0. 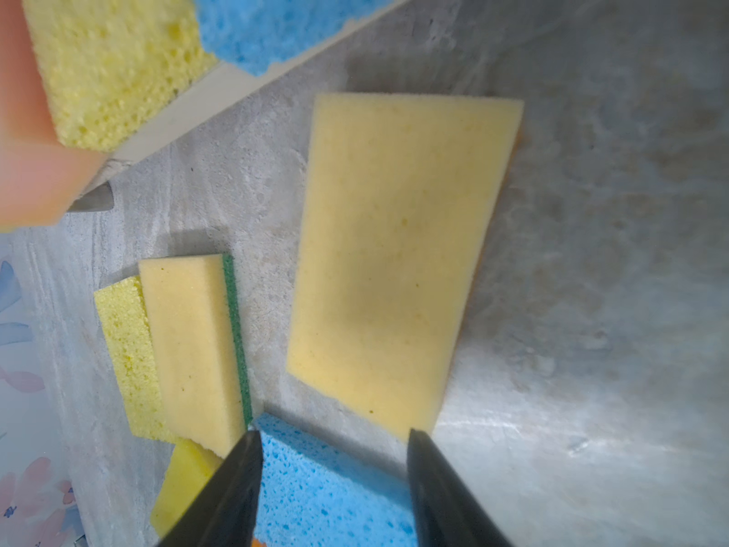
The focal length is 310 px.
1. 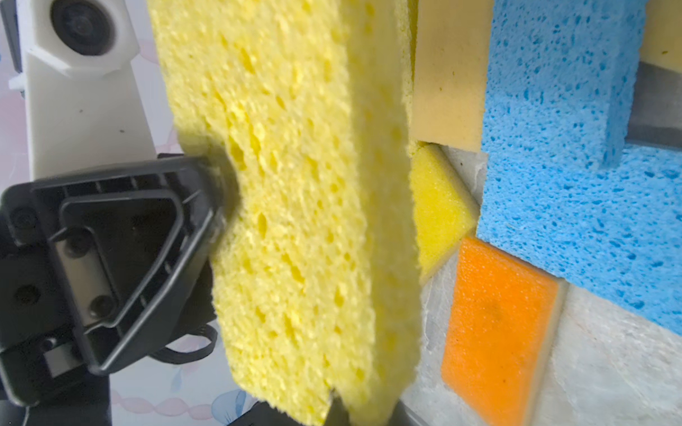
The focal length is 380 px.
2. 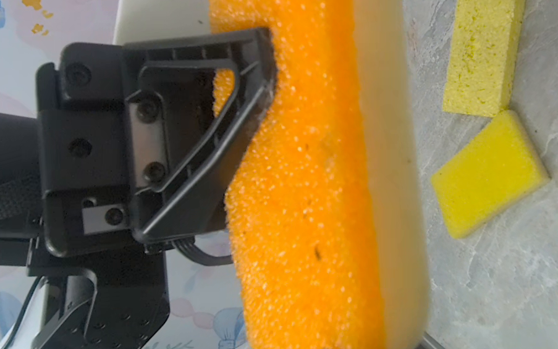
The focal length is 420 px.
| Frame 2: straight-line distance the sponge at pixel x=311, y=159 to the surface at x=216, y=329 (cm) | 75.3 |
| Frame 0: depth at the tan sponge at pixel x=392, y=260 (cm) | 11.3 |
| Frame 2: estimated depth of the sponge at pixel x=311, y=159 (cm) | 9.6 |
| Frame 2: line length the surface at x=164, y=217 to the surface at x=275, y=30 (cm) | 7.5 |
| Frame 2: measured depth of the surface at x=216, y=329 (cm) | 79.6 |
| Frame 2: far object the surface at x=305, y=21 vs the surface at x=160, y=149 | surface at x=160, y=149 |
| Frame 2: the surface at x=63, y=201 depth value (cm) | 15.7 |
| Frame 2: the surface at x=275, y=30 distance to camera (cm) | 10.5 |
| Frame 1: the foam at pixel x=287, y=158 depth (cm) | 8.6 |
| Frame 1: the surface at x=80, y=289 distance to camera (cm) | 12.9 |
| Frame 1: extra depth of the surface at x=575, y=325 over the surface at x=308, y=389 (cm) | 11.7 |
